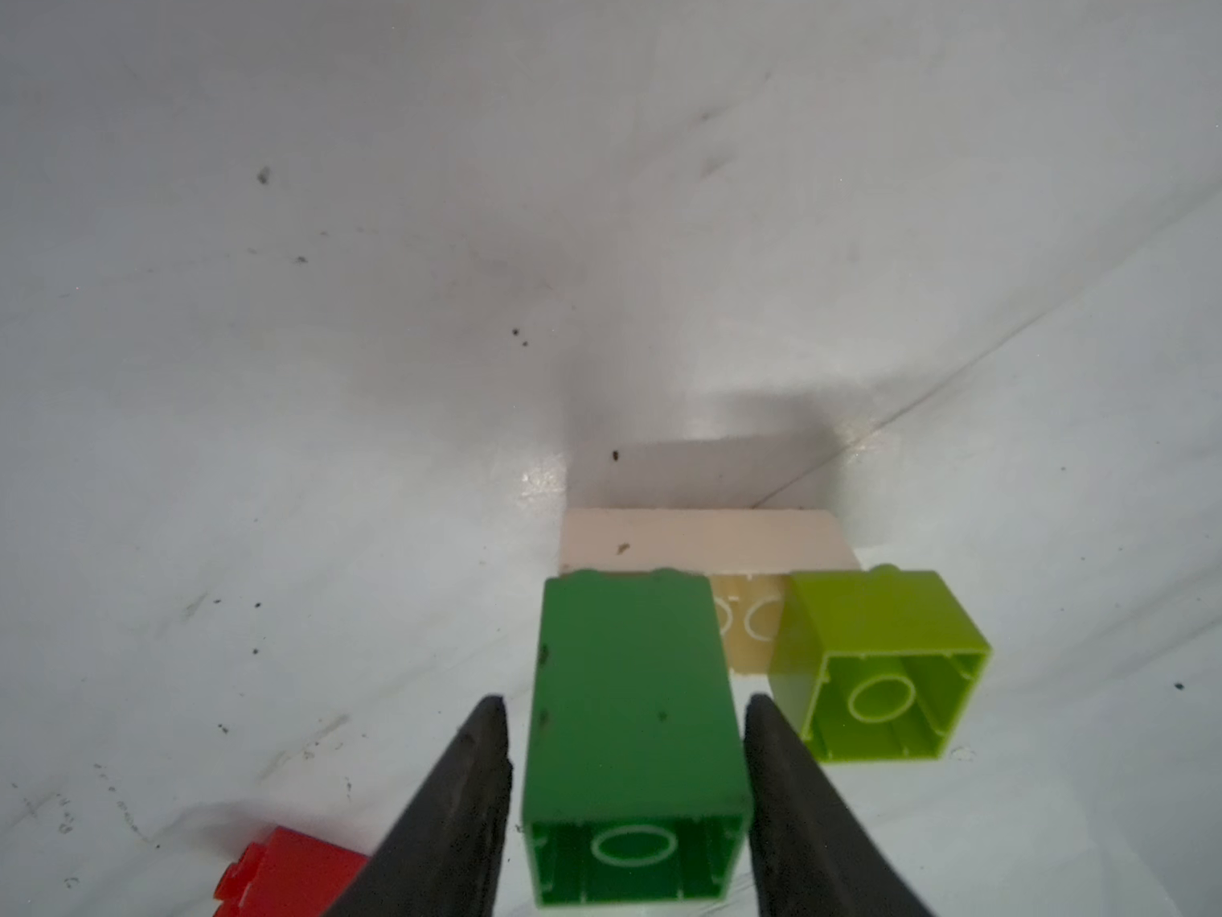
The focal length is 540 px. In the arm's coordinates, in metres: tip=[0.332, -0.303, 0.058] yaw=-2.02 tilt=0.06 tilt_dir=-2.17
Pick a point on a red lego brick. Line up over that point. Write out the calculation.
Red lego brick: pixel (290, 874)
Where the gripper would land: (629, 729)
Offset right in the image ≈ -0.110 m
Offset up in the image ≈ -0.116 m
Image right, in the arm's axes = (cos(yaw), sin(yaw)) = (cos(-2.02), sin(-2.02)) = (-0.434, -0.901)
Image up, in the arm's axes = (-sin(yaw), cos(yaw)) = (0.901, -0.434)
Move = offset right * image right + offset up * image up = -0.110 * (-0.434, -0.901) + (-0.116) * (0.901, -0.434) = (-0.057, 0.149) m
New position = tip + move = (0.332, -0.303) + (-0.057, 0.149) = (0.275, -0.154) m
Length of the move = sqrt((-0.057)^2 + 0.149^2) = 0.160 m
Lined up to begin with (within 0.02 m)? 0.160 >= 0.02, so no
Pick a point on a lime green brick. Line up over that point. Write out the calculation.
Lime green brick: pixel (879, 660)
Where the gripper would land: (629, 729)
Offset right in the image ≈ 0.047 m
Offset up in the image ≈ 0.005 m
Image right, in the arm's axes = (cos(yaw), sin(yaw)) = (cos(-2.02), sin(-2.02)) = (-0.434, -0.901)
Image up, in the arm's axes = (-sin(yaw), cos(yaw)) = (0.901, -0.434)
Move = offset right * image right + offset up * image up = 0.047 * (-0.434, -0.901) + 0.005 * (0.901, -0.434) = (-0.016, -0.045) m
New position = tip + move = (0.332, -0.303) + (-0.016, -0.045) = (0.316, -0.348) m
Length of the move = sqrt((-0.016)^2 + (-0.045)^2) = 0.048 m
Lined up to begin with (within 0.02 m)? 0.048 >= 0.02, so no
